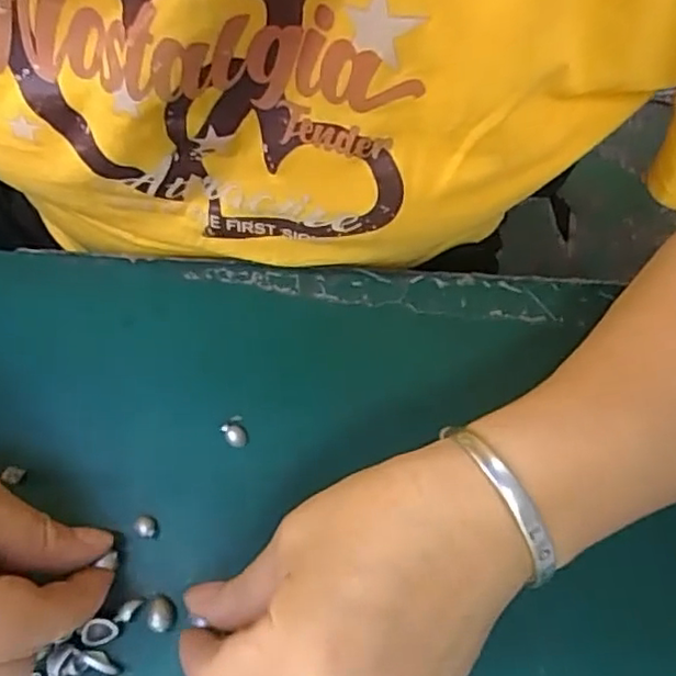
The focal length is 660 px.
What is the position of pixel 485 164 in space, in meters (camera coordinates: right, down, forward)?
(0.049, -0.058, 0.222)

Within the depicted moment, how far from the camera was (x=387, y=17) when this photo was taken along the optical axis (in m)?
0.184

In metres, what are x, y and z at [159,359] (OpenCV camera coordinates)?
(-0.075, 0.009, 0.279)

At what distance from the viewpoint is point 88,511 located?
0.256 m

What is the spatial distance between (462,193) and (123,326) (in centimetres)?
15.1

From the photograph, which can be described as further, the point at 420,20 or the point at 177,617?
the point at 177,617

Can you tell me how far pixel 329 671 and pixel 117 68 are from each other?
7.43 inches

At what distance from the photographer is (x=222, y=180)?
0.816ft

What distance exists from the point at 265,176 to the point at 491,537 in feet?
0.478

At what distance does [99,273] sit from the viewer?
0.956ft

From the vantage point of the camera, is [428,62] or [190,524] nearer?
[428,62]

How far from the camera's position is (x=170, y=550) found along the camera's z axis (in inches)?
9.89

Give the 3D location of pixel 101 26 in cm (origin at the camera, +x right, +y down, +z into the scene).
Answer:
(-7.5, -9.9, 21.1)

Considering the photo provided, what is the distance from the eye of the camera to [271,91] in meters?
0.221

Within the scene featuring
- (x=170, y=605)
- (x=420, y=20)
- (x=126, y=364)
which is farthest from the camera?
(x=126, y=364)

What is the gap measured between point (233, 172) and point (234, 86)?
35 millimetres

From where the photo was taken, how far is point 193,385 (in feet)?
0.905

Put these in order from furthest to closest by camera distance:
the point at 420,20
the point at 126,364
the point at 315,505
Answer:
the point at 126,364, the point at 315,505, the point at 420,20

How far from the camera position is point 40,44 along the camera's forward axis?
219mm

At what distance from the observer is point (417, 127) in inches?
8.38

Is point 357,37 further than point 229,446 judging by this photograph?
No

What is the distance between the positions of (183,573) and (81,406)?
0.263 feet

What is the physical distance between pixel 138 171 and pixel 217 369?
0.279ft
